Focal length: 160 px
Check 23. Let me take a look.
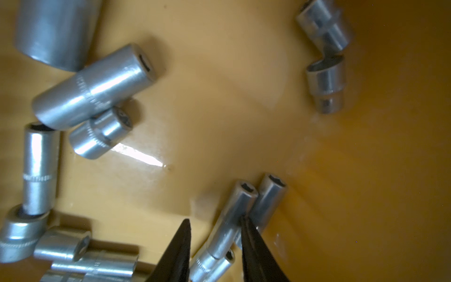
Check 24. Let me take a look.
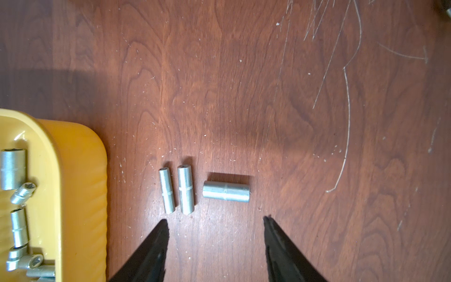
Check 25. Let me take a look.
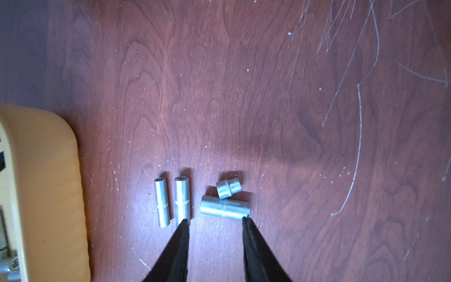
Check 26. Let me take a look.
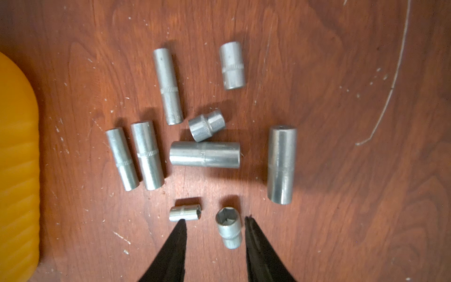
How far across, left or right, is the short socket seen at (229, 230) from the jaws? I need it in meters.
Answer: right by 0.006 metres
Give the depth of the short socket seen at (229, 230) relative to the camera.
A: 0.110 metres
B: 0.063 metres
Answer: A: 0.110 metres
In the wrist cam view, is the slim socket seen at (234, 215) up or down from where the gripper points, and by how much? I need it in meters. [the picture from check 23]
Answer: up by 0.009 metres
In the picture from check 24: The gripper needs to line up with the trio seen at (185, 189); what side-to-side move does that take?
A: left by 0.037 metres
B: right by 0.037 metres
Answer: A: left by 0.037 metres
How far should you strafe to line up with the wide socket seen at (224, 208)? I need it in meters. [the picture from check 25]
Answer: right by 0.004 metres
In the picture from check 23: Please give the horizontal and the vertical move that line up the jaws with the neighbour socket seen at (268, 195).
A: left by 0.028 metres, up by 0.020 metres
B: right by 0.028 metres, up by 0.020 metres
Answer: B: right by 0.028 metres, up by 0.020 metres
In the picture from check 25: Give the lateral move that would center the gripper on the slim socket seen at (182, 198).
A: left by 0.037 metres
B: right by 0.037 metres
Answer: A: left by 0.037 metres
